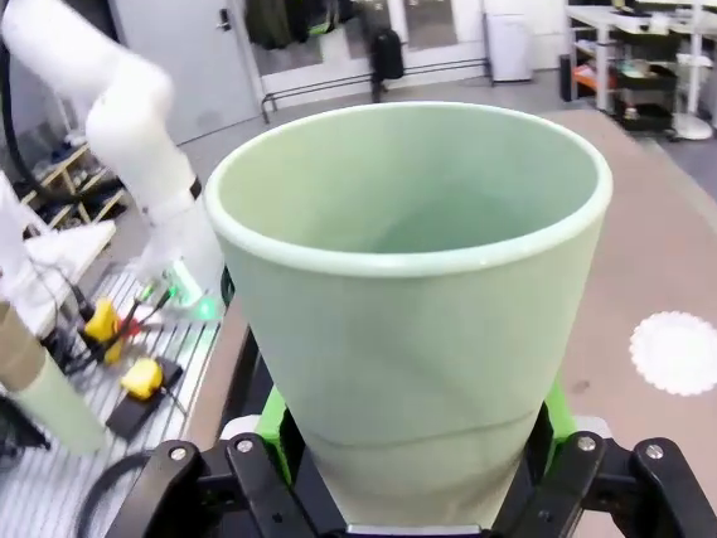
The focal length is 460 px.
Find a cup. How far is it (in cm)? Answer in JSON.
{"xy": [411, 313], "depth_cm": 6.4}
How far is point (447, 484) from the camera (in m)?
0.098
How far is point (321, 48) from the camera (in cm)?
370.5
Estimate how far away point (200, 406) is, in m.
0.389
